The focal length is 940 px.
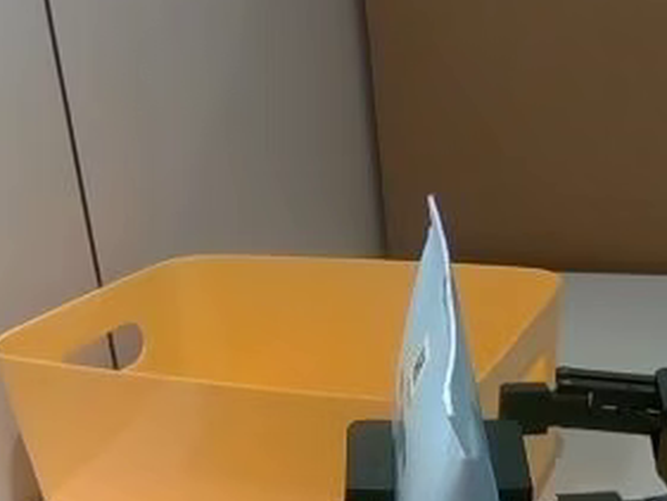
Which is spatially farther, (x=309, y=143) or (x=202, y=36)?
(x=309, y=143)

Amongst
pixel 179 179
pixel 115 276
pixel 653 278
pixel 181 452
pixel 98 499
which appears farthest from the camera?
pixel 653 278

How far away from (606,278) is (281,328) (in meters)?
0.399

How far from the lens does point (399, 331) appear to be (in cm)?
63.0

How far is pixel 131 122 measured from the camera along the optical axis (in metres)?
0.676

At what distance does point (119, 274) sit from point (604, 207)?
0.495 meters

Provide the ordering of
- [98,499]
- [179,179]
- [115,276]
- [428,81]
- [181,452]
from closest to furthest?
[181,452], [98,499], [115,276], [179,179], [428,81]

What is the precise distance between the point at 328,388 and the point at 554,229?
0.395 metres

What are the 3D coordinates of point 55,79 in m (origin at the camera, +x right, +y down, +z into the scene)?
(-0.175, -0.108, 0.607)

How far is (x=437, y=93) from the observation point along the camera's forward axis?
3.213 ft

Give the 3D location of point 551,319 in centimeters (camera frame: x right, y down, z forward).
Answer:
(12.2, 3.9, 51.5)

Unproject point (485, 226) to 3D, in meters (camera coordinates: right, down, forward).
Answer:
(0.164, -0.025, 1.000)

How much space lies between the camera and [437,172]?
39.74 inches

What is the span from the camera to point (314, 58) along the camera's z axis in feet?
3.031

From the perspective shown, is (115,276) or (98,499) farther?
(115,276)

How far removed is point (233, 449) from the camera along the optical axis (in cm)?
45.9

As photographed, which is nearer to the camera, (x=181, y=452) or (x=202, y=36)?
(x=181, y=452)

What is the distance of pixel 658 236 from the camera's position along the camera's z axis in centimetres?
90.1

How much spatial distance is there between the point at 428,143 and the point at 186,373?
0.432m

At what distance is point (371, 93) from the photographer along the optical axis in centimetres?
105.2

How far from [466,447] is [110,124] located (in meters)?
0.554

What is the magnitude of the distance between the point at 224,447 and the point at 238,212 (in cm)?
37.1

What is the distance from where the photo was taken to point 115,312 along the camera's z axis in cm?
62.9
